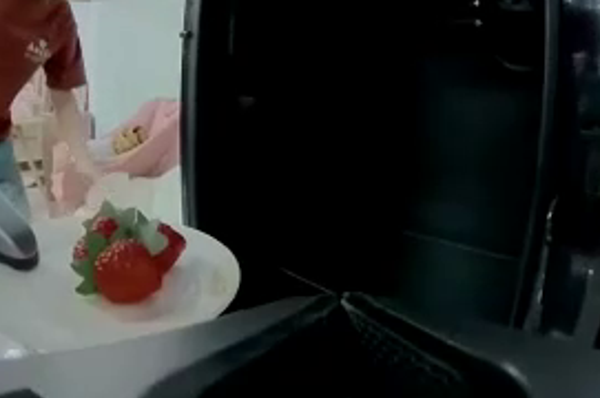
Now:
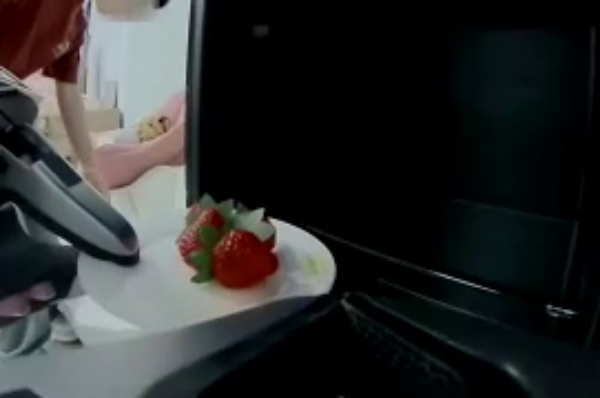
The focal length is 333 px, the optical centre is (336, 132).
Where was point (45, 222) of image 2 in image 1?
moved
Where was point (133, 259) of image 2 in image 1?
moved
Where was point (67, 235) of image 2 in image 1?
moved
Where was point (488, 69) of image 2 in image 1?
[449, 122]
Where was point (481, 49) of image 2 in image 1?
[444, 104]
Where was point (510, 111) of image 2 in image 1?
[467, 160]
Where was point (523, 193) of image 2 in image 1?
[477, 230]
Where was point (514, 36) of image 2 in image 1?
[474, 94]
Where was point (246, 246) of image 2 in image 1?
moved
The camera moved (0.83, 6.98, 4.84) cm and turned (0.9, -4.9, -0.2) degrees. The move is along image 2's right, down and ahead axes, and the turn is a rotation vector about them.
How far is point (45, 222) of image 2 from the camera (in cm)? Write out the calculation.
Match in image 1: it moved, so can't triangulate
Depth ≈ 14.0 cm
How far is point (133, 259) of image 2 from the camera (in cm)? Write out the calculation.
Match in image 1: it moved, so can't triangulate
Depth ≈ 16.5 cm
